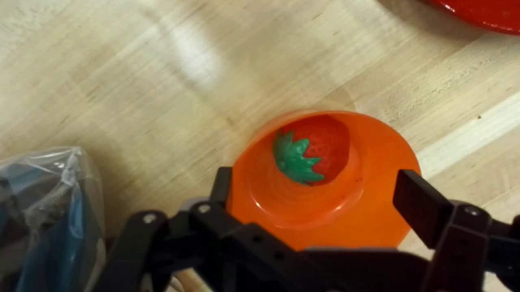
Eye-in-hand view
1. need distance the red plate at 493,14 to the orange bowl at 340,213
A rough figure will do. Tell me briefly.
About 0.15 m apart.
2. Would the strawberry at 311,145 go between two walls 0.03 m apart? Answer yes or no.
No.
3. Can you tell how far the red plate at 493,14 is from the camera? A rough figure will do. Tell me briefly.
0.16 m, roughly.
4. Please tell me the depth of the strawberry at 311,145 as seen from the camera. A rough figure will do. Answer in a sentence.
That's 0.20 m.
